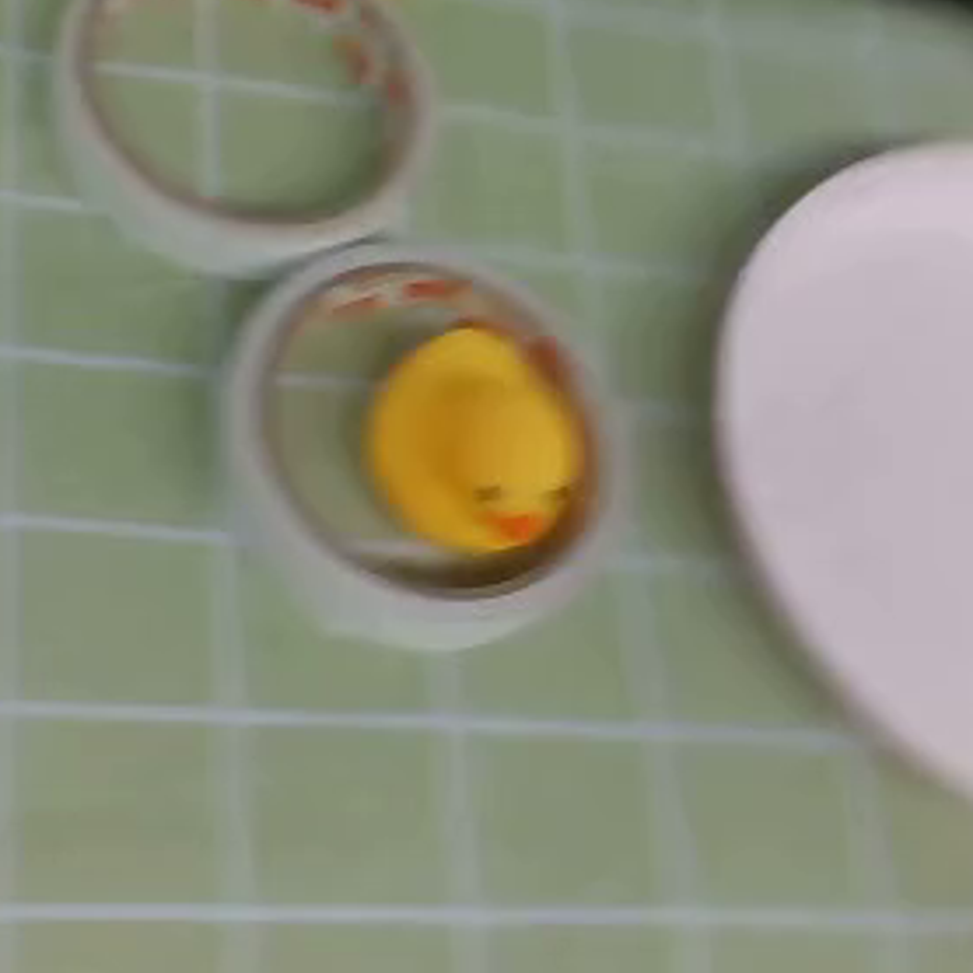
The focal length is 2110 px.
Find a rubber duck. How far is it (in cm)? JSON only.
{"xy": [474, 435], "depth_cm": 46.1}
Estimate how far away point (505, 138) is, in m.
0.540
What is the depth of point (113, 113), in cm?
50.9
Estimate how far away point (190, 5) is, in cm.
53.1
